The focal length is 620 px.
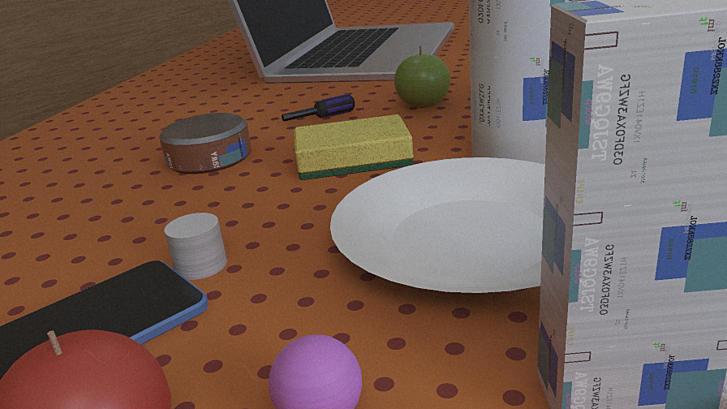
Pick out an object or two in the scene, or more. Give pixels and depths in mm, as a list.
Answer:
- ball [315,375]: 263 mm
- laptop [324,48]: 981 mm
- sponge [352,147]: 537 mm
- can [205,143]: 568 mm

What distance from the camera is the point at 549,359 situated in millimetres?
275

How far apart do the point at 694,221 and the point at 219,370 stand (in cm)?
23.7

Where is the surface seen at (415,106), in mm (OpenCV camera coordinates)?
(58, -110, 692)

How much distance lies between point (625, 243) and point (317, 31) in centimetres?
90.7

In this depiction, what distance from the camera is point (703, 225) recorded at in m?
0.224

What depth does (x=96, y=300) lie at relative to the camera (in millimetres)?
386

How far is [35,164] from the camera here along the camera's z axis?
2.140ft

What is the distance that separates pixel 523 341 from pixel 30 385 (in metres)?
0.230

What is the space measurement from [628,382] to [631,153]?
104 mm

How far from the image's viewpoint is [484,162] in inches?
19.37

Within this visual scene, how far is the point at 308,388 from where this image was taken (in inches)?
10.28

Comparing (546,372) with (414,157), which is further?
(414,157)

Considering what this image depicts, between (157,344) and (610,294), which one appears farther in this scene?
(157,344)

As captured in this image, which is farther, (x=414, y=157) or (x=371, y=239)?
(x=414, y=157)

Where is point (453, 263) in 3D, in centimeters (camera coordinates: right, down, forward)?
(5.8, 3.8, 39.3)

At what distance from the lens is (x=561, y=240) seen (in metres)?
0.240

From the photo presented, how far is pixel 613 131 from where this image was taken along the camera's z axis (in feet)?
0.681
